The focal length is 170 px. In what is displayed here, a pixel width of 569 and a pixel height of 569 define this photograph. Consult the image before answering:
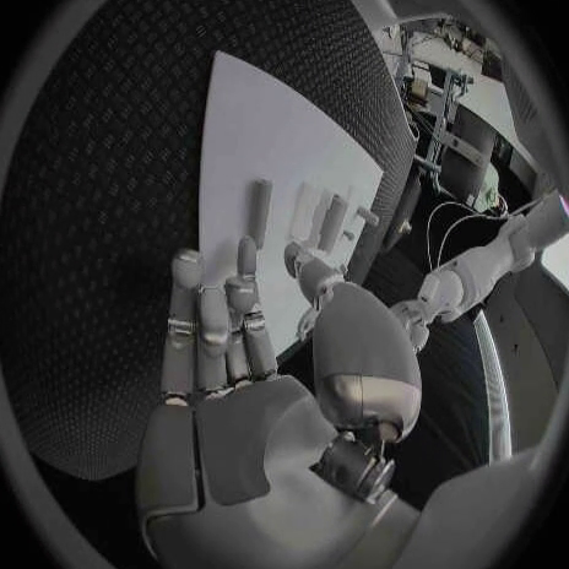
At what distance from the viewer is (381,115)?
0.213 metres

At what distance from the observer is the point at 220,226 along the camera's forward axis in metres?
0.132

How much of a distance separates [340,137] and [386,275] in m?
1.843

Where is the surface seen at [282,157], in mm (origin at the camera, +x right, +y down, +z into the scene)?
(-1, -96, 139)

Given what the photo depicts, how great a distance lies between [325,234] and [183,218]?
0.558 feet

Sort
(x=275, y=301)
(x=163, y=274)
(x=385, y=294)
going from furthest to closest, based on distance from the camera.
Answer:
(x=385, y=294), (x=275, y=301), (x=163, y=274)

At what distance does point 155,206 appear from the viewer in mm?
89

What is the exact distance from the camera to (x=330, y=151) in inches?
6.87

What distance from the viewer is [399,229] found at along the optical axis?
133.3 centimetres

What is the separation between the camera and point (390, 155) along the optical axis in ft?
1.024

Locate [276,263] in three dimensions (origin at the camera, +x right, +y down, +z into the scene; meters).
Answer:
(-0.010, -0.022, 0.212)

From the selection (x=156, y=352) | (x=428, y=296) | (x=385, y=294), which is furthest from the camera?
(x=385, y=294)

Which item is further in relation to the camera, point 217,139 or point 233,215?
point 233,215

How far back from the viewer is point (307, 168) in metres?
0.165

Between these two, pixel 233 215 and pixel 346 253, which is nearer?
pixel 233 215

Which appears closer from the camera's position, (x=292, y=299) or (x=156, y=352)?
(x=156, y=352)

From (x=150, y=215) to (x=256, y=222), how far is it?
8.8cm

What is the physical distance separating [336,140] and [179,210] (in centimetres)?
18.8

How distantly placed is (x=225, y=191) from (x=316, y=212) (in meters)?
0.135

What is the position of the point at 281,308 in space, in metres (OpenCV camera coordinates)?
(-0.005, 0.033, 0.281)

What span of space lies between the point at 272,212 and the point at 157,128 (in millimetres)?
121

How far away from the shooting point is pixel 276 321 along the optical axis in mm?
292

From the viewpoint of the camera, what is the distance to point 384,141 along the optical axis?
10.29 inches
